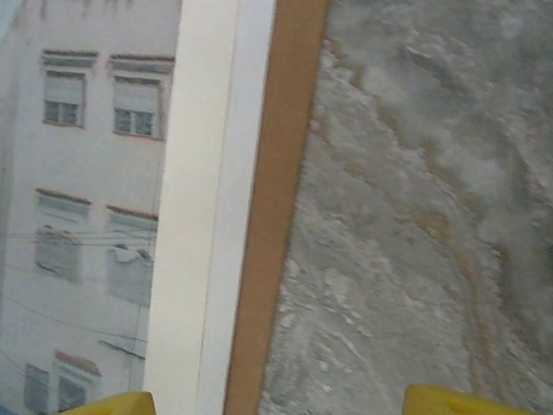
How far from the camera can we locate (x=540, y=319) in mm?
118

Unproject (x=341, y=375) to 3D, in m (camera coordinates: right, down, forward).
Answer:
(0.020, 0.052, 0.142)

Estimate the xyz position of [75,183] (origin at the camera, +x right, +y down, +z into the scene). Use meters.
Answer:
(-0.087, -0.010, 0.203)

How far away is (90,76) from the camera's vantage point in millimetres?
203

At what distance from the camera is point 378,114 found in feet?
0.47

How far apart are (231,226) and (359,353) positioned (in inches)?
2.36

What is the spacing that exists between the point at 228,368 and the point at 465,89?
115mm

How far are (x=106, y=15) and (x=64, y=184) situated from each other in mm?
74

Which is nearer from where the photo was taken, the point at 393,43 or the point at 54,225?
the point at 393,43

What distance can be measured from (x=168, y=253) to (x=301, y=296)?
0.06m

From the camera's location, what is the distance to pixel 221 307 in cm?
16.3

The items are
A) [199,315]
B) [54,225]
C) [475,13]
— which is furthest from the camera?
[54,225]

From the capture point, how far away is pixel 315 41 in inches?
6.05

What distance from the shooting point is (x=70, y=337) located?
0.20 m

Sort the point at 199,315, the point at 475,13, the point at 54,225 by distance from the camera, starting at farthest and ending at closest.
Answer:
the point at 54,225
the point at 199,315
the point at 475,13

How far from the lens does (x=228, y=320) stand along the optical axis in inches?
6.33

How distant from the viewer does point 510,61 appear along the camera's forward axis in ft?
0.42

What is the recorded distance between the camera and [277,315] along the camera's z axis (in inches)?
6.04

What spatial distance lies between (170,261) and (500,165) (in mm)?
115

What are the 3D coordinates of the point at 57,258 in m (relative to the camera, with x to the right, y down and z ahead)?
(-0.097, 0.022, 0.205)

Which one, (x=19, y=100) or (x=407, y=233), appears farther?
(x=19, y=100)

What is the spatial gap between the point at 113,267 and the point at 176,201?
0.04m
